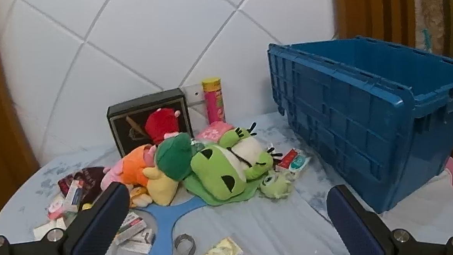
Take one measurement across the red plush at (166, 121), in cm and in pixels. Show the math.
Actual span ~ 12.8 cm
Opposite edges: (147, 133), (180, 113)
Span in pixels = sqrt((180 - 147)**2 + (133 - 113)**2) = 39 px
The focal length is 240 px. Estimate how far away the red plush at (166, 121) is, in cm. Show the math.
Depth = focal length * actual span / span in pixels = 240 * 12.8 / 39 = 78.8 cm
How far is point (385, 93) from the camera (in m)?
0.31
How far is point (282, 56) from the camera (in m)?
0.65
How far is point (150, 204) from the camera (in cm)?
55.6
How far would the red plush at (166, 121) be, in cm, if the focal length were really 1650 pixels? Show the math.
Depth = focal length * actual span / span in pixels = 1650 * 12.8 / 39 = 541.5 cm
